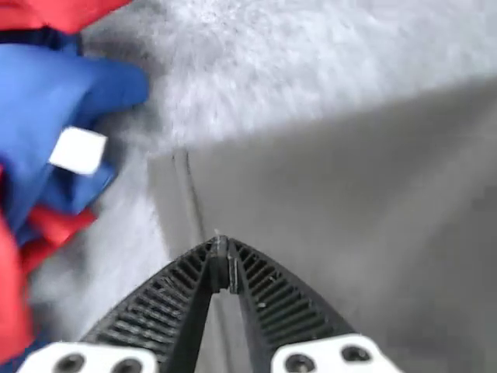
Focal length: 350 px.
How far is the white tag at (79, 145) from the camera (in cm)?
13.0
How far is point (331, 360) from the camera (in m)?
0.071
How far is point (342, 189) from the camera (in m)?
0.165
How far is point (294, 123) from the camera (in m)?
0.164
